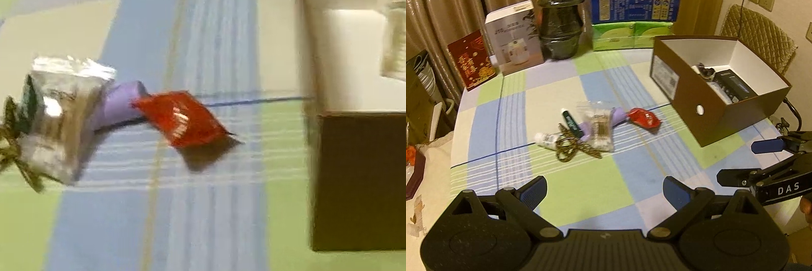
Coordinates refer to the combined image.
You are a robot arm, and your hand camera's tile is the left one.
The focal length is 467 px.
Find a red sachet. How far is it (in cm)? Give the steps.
Location: (182, 119)
Opposite edges: (164, 136), (200, 102)
Size in the image = sqrt((200 - 164)^2 + (136 - 102)^2) = 50 px
Physical size: about 3.4 cm
Distance = focal length * physical size / size in the image = 467 * 3.4 / 50 = 31.8 cm
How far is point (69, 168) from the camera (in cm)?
32.4
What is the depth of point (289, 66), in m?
0.350
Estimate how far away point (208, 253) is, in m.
0.271
